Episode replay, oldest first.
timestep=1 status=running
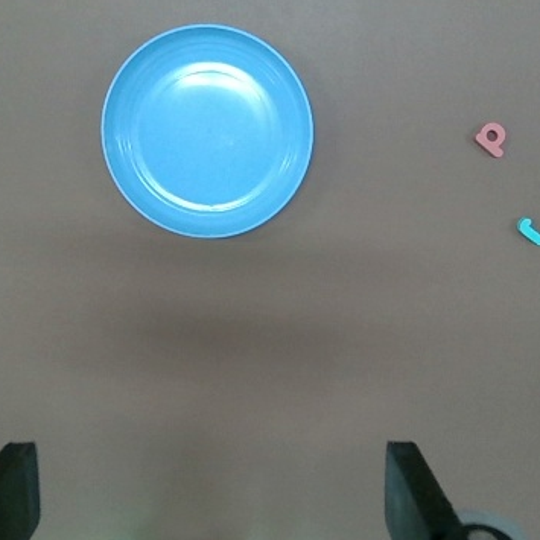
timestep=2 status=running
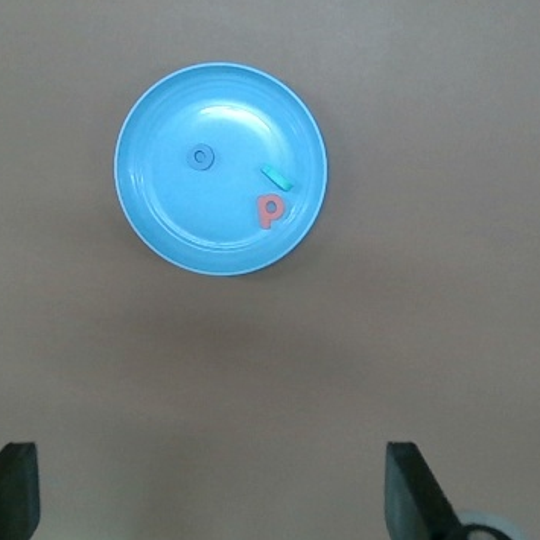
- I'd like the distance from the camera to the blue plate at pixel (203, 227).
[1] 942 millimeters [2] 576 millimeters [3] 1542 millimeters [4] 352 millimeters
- [2] 576 millimeters
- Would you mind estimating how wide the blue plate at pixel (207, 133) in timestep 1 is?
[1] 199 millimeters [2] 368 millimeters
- [1] 199 millimeters
